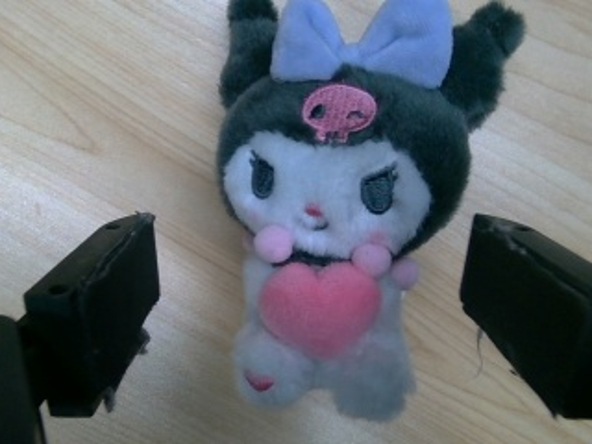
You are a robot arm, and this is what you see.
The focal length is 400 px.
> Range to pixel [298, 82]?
Around 10.8 cm.
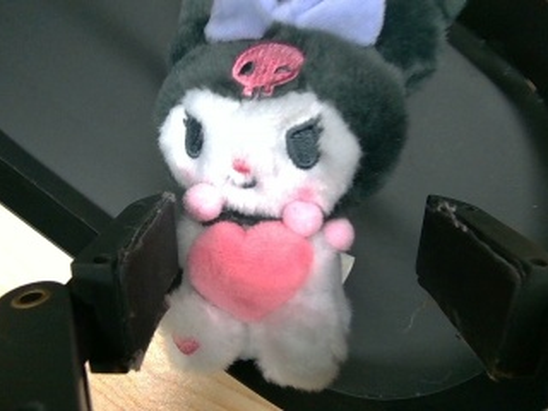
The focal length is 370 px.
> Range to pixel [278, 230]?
Around 10.0 cm.
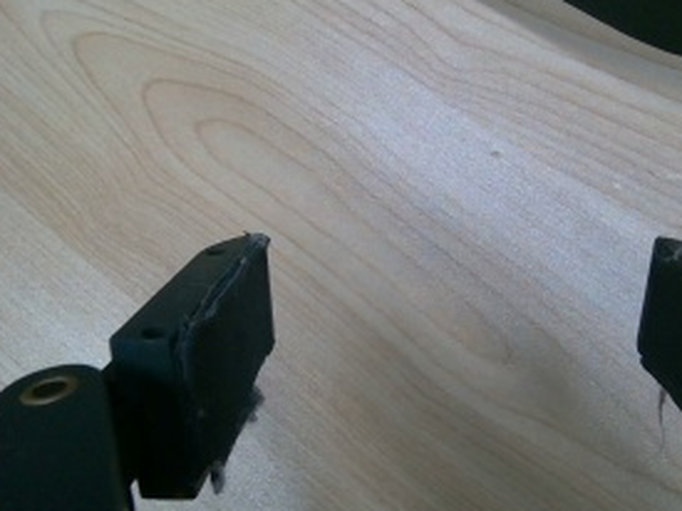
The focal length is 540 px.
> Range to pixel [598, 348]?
Around 11.9 cm.
